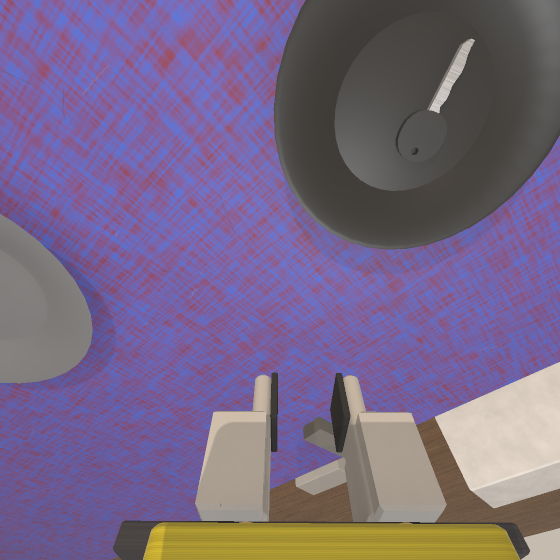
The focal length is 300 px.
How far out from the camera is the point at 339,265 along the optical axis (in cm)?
21.5

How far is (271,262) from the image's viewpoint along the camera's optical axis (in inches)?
8.35

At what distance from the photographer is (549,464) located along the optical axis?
2.656 ft

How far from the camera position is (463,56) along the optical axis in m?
0.144

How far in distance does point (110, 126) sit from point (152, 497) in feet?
1.500

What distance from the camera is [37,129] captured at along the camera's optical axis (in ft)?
0.536

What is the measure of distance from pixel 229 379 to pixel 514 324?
248 mm

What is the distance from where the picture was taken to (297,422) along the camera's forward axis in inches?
12.61

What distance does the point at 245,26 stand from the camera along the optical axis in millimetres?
142

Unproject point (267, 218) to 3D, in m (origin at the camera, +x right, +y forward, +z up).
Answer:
(-0.008, 0.194, 0.039)

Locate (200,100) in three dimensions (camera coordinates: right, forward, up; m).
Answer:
(-0.041, 0.158, 0.093)

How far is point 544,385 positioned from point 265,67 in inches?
47.07

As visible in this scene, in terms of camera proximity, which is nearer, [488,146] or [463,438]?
[488,146]

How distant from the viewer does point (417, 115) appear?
15.7 centimetres

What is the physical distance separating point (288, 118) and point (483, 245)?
158 mm

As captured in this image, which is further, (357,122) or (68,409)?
(68,409)

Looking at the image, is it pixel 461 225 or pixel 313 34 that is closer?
pixel 313 34
